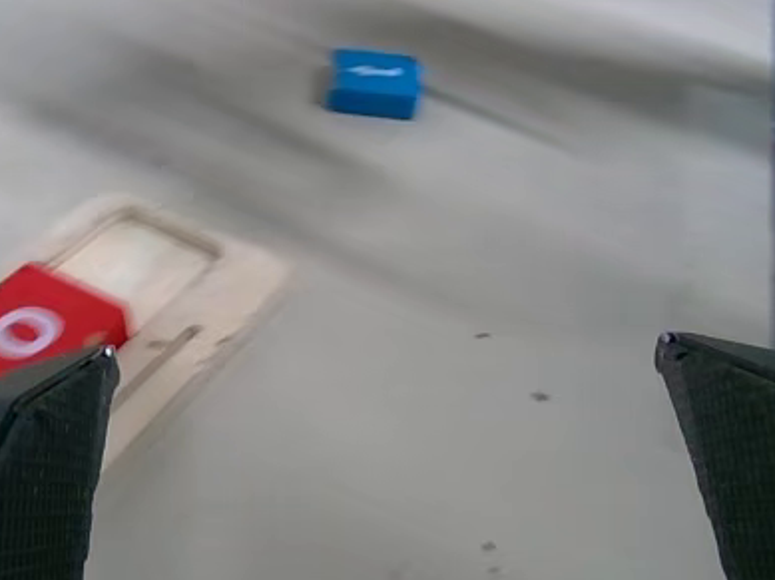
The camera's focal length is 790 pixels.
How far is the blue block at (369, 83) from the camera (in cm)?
26.0
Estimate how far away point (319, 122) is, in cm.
26.3
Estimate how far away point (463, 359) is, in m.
0.190
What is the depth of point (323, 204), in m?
0.230
